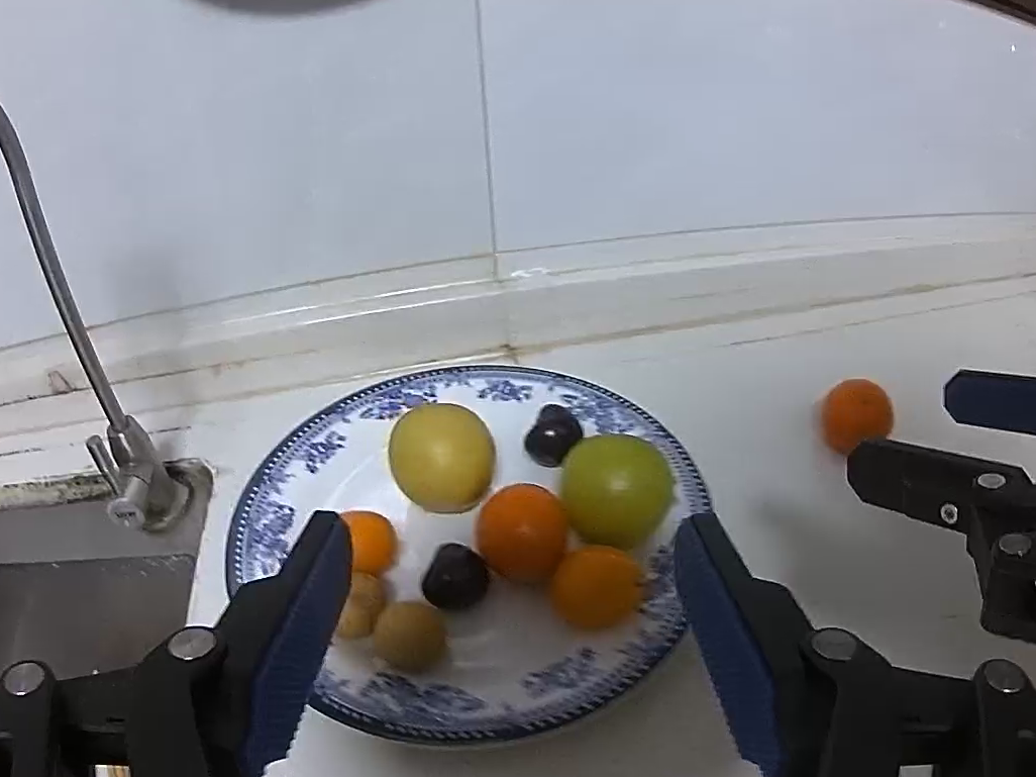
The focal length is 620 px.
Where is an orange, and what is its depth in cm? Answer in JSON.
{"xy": [522, 527], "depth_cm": 23.3}
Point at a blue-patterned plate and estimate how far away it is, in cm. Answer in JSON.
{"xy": [517, 674], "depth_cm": 20.9}
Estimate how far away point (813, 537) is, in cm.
25.8
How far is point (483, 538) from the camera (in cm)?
23.7
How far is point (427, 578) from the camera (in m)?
0.232
